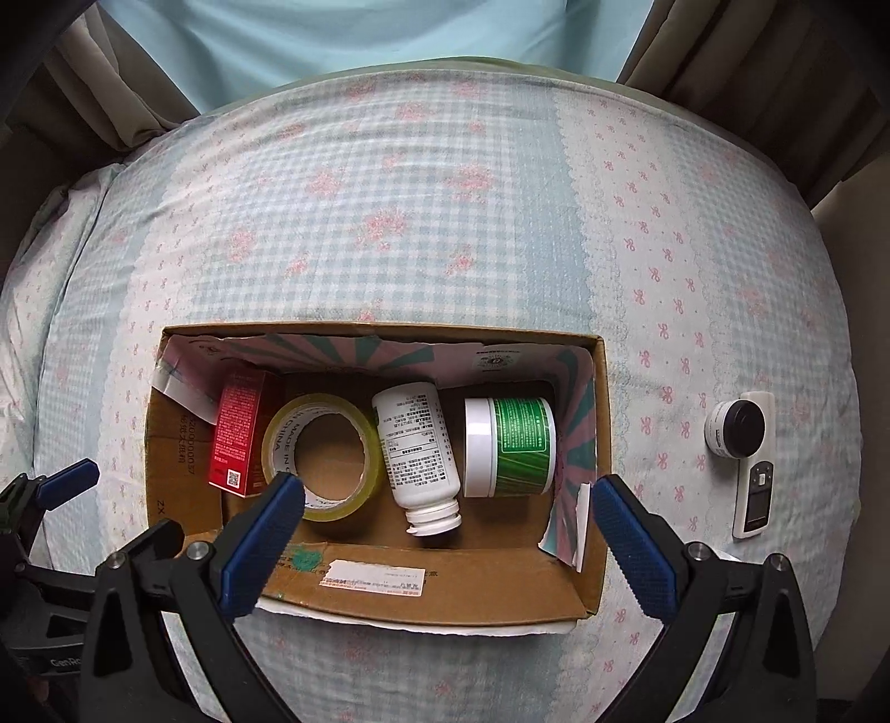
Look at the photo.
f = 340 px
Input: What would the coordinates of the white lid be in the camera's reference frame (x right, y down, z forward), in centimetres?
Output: (2.0, 4.1, 20.3)
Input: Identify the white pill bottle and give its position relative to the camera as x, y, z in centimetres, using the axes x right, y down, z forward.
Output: (-1.9, 4.7, 22.6)
